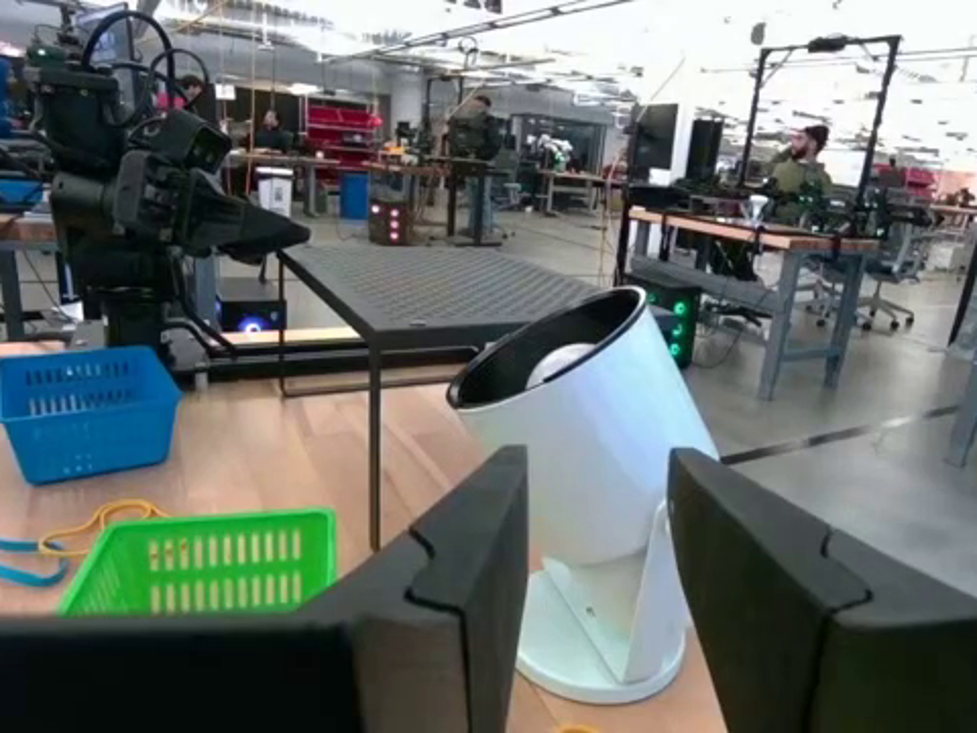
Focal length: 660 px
<question>How far does the hand have to reach forward to get level with the white cup-like container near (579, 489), in centimeters? A rough figure will do.</question>
<answer>16</answer>
<question>Where is the white cup-like container vertically relative to where my hand is pointing, in the wrist camera image, in centimeters? A rough figure will do. Positive means down.</question>
<answer>+10</answer>
